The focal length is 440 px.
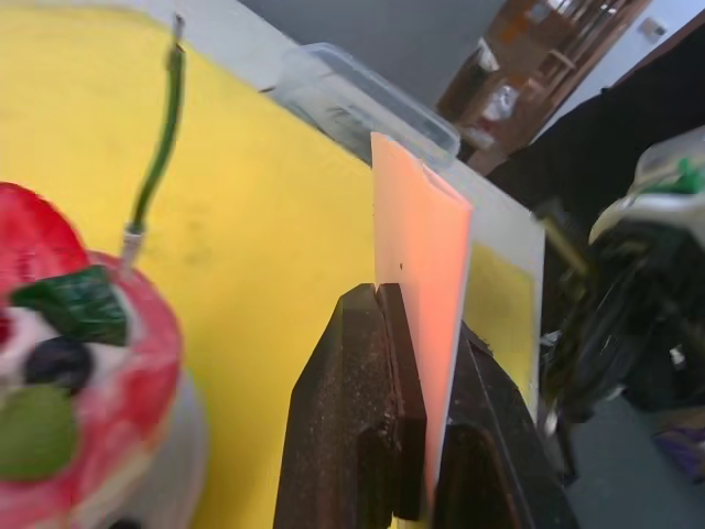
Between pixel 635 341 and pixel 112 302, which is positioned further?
pixel 635 341

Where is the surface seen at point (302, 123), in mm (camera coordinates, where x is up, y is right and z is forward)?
(143, -51, 443)

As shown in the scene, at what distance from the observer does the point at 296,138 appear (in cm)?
41.7

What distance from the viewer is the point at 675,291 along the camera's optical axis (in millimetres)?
193

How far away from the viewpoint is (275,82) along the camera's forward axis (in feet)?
1.67

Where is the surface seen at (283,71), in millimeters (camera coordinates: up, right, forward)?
(227, -81, 511)

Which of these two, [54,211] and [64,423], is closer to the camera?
[64,423]

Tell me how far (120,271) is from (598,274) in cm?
20.1

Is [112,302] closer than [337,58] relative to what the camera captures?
Yes

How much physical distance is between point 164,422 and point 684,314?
223 mm

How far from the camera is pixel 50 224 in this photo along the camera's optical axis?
4.73 inches

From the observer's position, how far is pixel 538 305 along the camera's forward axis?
41.9 cm

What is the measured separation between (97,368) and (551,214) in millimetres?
203

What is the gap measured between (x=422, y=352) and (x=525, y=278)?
0.41 metres

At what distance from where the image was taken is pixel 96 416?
10.8 centimetres

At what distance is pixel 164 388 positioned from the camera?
129 millimetres

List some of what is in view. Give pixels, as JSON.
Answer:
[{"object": "greenish candle", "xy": [167, 133]}]

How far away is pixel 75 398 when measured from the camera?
0.10 m
